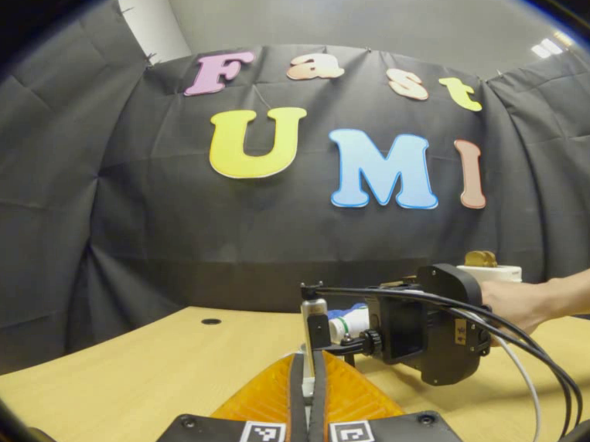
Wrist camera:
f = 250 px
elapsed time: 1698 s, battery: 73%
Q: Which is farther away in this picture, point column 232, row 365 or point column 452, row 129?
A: point column 452, row 129
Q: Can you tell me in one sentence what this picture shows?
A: An orange-fingered gripper points over a light wooden surface toward a black handheld device and a person's hand, with colorful letters on a black cloth backdrop behind.
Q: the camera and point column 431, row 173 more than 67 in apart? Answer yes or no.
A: no
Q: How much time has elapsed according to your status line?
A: 1698 s
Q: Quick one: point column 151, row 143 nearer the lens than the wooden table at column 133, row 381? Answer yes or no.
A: no
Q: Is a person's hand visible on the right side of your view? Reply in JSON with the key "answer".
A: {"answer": "yes"}
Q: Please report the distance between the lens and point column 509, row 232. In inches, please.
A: 28.6 in
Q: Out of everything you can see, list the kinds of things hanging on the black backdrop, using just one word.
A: Letters
